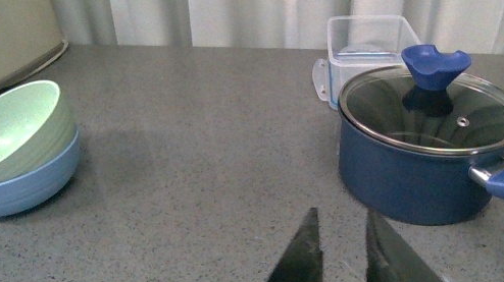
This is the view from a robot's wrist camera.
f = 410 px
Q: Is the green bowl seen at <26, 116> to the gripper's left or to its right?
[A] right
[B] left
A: B
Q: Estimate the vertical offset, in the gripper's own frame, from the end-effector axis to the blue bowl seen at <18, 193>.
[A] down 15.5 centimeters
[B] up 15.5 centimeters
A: A
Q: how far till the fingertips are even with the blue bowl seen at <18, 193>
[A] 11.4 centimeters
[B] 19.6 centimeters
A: B
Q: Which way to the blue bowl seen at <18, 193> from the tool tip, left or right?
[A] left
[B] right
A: A
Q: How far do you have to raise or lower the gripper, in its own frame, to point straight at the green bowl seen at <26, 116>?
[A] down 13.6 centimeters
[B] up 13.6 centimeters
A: A
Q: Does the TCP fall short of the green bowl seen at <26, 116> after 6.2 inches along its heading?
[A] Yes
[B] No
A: A
